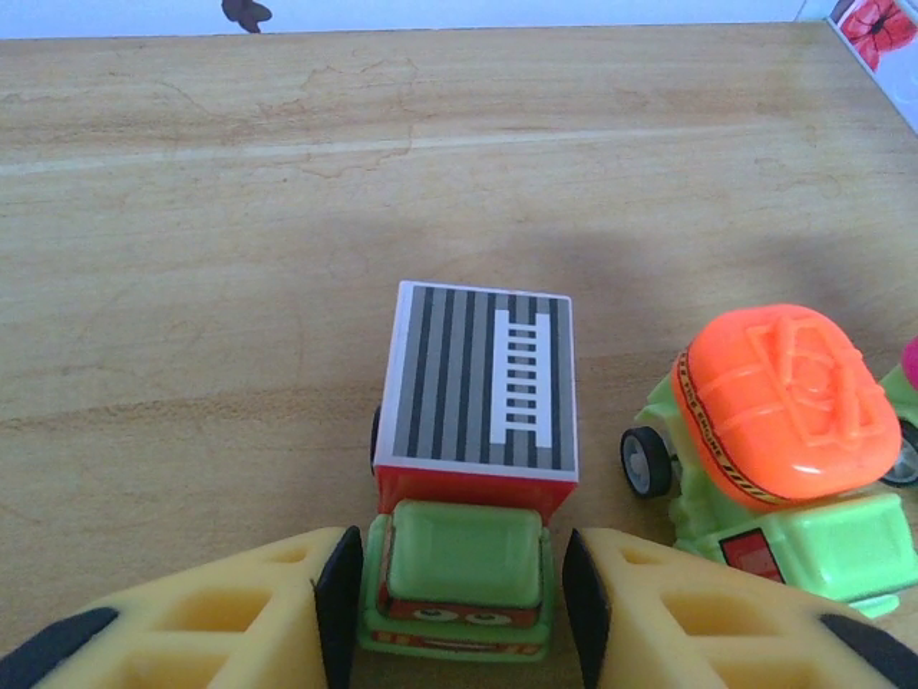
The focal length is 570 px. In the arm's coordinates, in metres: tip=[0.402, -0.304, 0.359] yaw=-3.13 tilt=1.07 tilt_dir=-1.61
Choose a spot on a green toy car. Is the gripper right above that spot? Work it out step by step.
Green toy car: at (466, 490)
Where the gripper would land: (465, 520)
Gap right in the picture ≈ -0.001 m
Gap up in the picture ≈ -0.002 m
Picture right, in the arm's axes = (cos(yaw), sin(yaw)) = (cos(-3.13), sin(-3.13)) = (-1.000, -0.012)
Picture up, in the arm's axes = (-sin(yaw), cos(yaw)) = (0.012, -1.000)
Move = gap right * picture right + gap up * picture up = -0.001 * (-1.000, -0.012) + (-0.002) * (0.012, -1.000) = (0.001, 0.002) m
Target = tip + move = (0.402, -0.304) + (0.001, 0.002) = (0.403, -0.302) m
Distance to move = sqrt(0.001^2 + 0.002^2) = 0.002 m
Lined up (within 0.02 m)? 0.002 < 0.02, so yes
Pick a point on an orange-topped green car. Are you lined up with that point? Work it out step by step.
Orange-topped green car: at (782, 432)
Where the gripper would land: (465, 520)
Gap right in the picture ≈ 0.041 m
Gap up in the picture ≈ 0.006 m
Picture right, in the arm's axes = (cos(yaw), sin(yaw)) = (cos(-3.13), sin(-3.13)) = (-1.000, -0.012)
Picture up, in the arm's axes = (-sin(yaw), cos(yaw)) = (0.012, -1.000)
Move = gap right * picture right + gap up * picture up = 0.041 * (-1.000, -0.012) + 0.006 * (0.012, -1.000) = (-0.041, -0.006) m
Target = tip + move = (0.402, -0.304) + (-0.041, -0.006) = (0.361, -0.310) m
Distance to move = sqrt((-0.041)^2 + (-0.006)^2) = 0.041 m
Lined up (within 0.02 m)? 0.041 >= 0.02, so no
